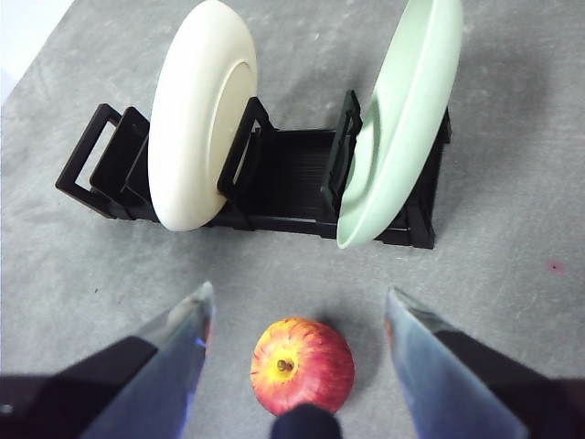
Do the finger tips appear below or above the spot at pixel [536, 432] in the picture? above
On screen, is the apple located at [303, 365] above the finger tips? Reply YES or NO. NO
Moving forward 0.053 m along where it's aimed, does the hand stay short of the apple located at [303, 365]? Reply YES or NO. YES
